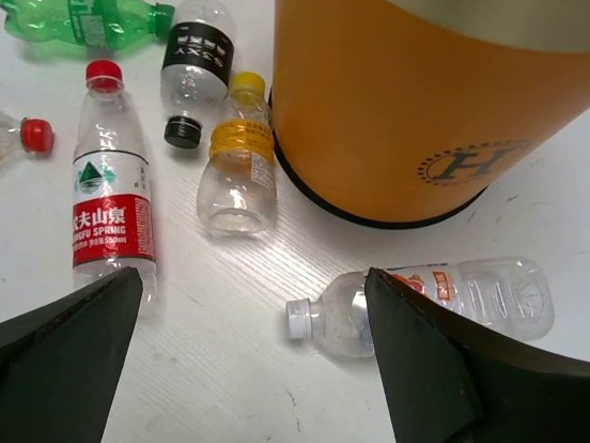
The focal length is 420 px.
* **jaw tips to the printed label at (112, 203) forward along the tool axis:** 13.9 centimetres.
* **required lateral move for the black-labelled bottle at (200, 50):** Left.
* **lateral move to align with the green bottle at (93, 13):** 16.2 centimetres to the left.
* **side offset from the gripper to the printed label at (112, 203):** 11.8 centimetres to the left.
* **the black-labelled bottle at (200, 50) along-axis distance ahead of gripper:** 26.9 centimetres.
